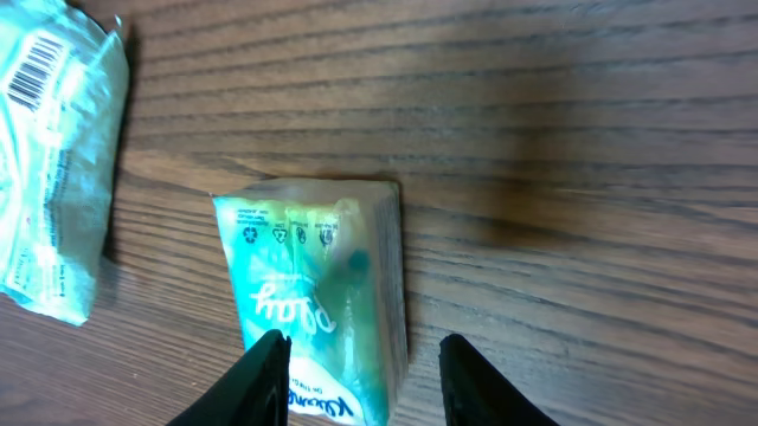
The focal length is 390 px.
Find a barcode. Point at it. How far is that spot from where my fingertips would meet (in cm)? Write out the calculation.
Where the fingertips would meet: at (375, 352), depth ≈ 9.5 cm
Barcode: at (30, 82), depth ≈ 12.2 cm
Ahead = object depth − fingertip depth = 12.2 − 9.5 = 2.7 cm
Right of the fingertips ≈ -11.1 cm
Down from the fingertips ≈ -7.6 cm
Distance = √(ahead² + right² + down²) = √(2.7² + (-11.1)² + (-7.6)²) = 13.7 cm
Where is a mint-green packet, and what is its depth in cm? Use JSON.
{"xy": [309, 230], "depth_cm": 10.0}
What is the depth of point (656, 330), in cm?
10.8
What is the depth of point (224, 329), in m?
0.163
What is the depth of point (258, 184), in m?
0.124
